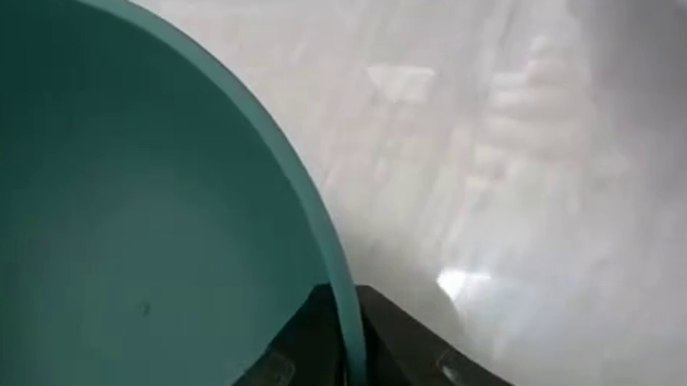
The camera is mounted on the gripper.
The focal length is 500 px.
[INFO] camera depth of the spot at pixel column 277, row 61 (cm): 21.8
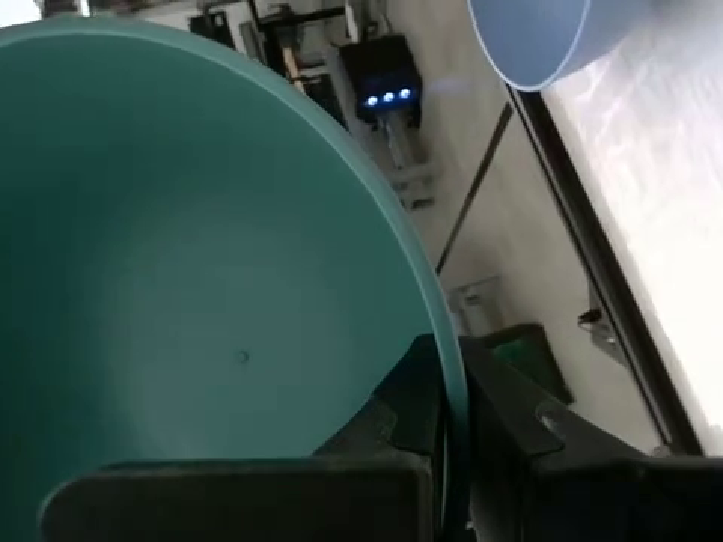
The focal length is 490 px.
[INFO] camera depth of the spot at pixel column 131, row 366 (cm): 15.0
